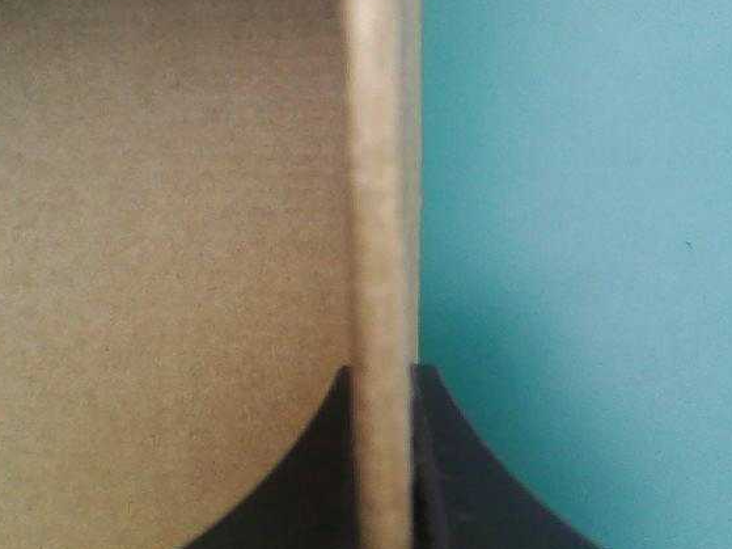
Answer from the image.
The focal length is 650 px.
Estimate how far from the lens the point at <17, 480> is.
A: 1.9 cm
B: 17.0 cm
C: 8.2 cm
D: 3.9 cm
Answer: B
Which is nearest the camera out of the point at <599, 20> and the point at <155, 83>?
A: the point at <155, 83>
B: the point at <599, 20>
Answer: A
How far away from the viewer does the point at <629, 243> sit?
A: 59.4 cm
B: 31.7 cm
Answer: B
